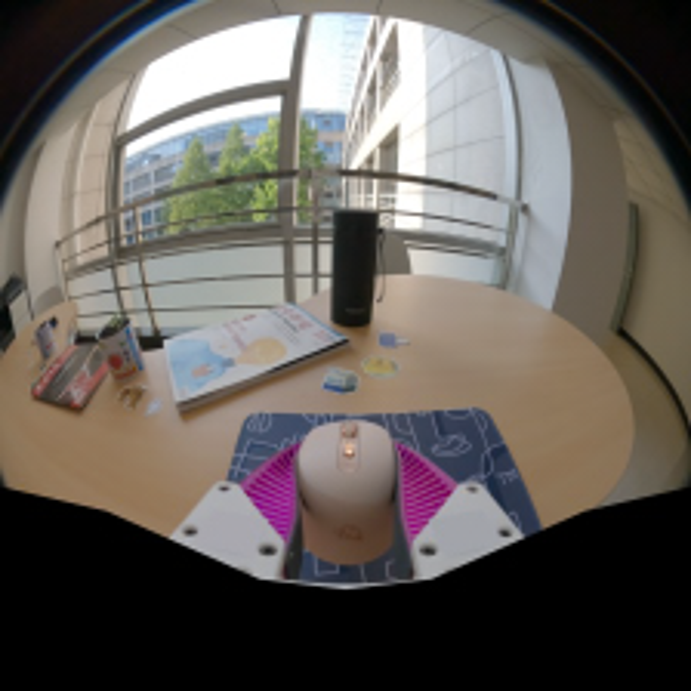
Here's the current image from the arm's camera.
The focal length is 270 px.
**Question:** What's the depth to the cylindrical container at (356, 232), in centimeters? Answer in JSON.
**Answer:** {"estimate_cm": 42.5}

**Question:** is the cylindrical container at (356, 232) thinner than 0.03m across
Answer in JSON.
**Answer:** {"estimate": false}

